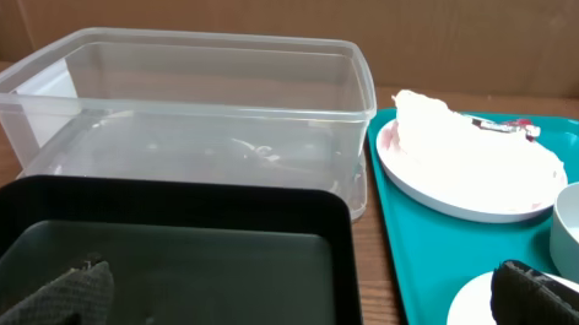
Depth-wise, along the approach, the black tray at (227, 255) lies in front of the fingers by 16.5 cm.
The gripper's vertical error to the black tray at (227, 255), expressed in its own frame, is 14.7 cm down.
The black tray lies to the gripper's left.
